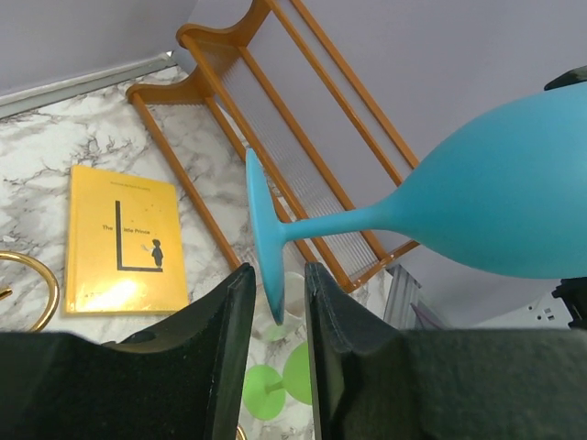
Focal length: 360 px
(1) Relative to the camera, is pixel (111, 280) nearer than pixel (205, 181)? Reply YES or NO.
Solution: YES.
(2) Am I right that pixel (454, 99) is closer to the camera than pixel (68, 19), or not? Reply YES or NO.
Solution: NO.
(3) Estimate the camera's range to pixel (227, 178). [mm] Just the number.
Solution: 698
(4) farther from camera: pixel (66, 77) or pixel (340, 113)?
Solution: pixel (340, 113)
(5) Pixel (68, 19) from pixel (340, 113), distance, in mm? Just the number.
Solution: 483
